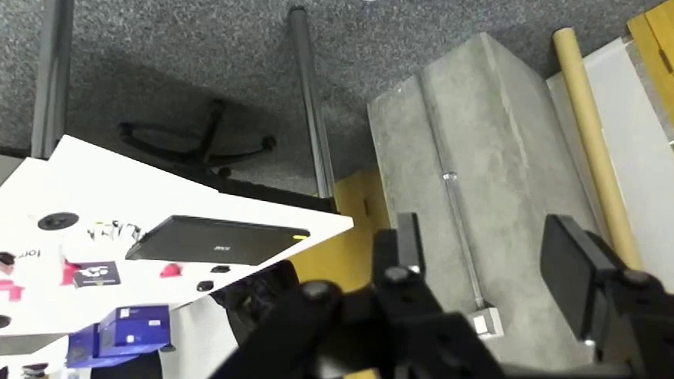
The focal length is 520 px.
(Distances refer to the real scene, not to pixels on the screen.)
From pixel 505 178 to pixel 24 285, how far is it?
4.518 ft

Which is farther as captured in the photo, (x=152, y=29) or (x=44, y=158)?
(x=152, y=29)

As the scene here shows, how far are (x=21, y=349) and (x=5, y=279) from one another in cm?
96.2

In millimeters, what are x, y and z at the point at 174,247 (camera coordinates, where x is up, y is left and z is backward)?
(-133, 370, -1244)

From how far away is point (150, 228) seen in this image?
1152mm

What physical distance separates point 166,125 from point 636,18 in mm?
1862

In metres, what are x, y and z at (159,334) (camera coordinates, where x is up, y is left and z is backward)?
(-0.483, 0.584, -1.809)

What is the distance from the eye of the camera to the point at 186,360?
364.2cm

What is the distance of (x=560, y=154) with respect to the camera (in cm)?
193.8

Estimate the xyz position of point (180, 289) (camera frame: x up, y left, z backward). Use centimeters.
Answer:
(-30.6, 47.4, -165.9)

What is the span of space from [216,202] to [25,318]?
3.201 ft

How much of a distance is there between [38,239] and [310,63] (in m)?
0.864

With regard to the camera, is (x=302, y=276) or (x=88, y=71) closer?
(x=88, y=71)

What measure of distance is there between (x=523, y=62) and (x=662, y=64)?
501mm

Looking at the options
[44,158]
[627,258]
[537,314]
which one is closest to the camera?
[44,158]

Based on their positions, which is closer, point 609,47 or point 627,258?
point 627,258

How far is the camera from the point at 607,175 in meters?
1.802

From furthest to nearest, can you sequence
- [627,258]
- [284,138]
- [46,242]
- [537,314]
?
[284,138], [627,258], [537,314], [46,242]

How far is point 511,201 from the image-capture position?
1659 millimetres

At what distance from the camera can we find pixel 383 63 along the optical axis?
195.2 cm

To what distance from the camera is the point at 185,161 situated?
220.9 cm

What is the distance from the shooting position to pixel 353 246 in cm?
274.3

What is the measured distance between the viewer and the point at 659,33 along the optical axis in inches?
72.24
